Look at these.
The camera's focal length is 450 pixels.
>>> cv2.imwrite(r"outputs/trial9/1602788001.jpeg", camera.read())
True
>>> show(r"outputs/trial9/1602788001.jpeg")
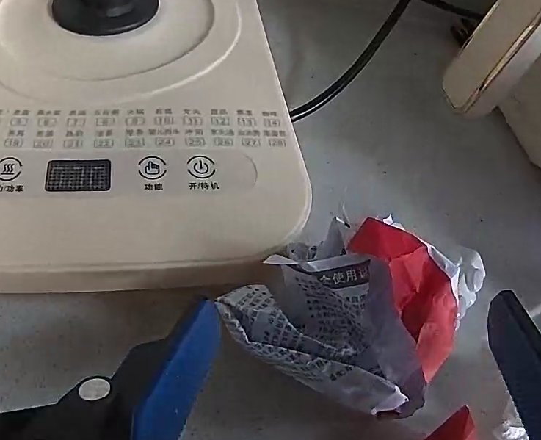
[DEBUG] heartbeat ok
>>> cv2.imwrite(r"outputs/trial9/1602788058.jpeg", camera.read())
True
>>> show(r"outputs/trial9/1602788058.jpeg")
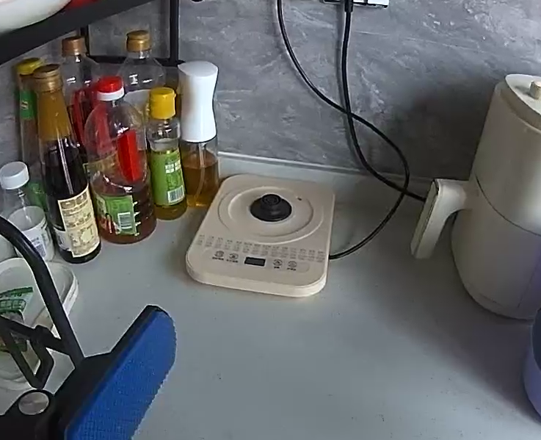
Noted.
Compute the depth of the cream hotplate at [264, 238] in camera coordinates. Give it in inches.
22.8 inches, roughly.
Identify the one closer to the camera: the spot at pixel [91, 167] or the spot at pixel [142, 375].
I'd say the spot at pixel [142, 375].
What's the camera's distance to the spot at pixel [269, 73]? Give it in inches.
I'd say 24.4 inches.
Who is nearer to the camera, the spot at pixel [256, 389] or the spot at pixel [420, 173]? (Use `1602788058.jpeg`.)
Pretty sure it's the spot at pixel [256, 389].
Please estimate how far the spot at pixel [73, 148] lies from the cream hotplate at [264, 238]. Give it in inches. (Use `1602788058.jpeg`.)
Straight line: 10.4 inches.
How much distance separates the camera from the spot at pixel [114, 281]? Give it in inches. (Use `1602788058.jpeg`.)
Its depth is about 21.4 inches.
